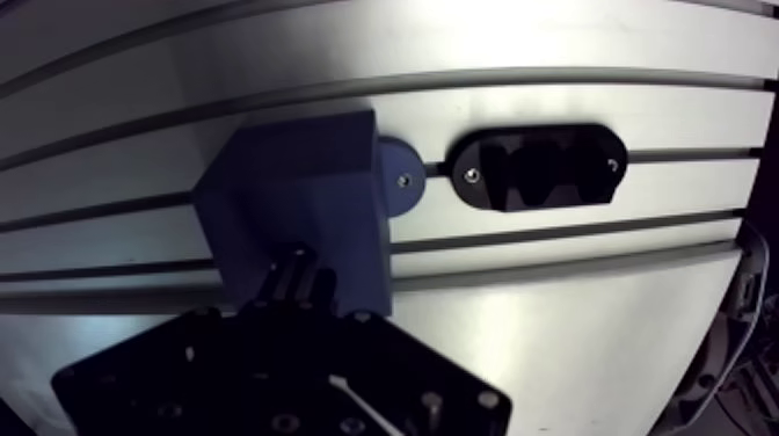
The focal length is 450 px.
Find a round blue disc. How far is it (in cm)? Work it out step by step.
Pixel: (400, 191)
Edge pixels: (399, 139), (409, 210)
Size in pixels = √((409 − 399)² + (210 − 139)²) = 72 px
Physical size ≈ 3.9 cm
Distance from the camera = focal length × physical size / size in pixels = 450 × 3.9 / 72 = 24.4 cm
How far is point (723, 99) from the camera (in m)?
0.207
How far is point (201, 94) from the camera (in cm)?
21.1
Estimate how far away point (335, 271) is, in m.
0.170
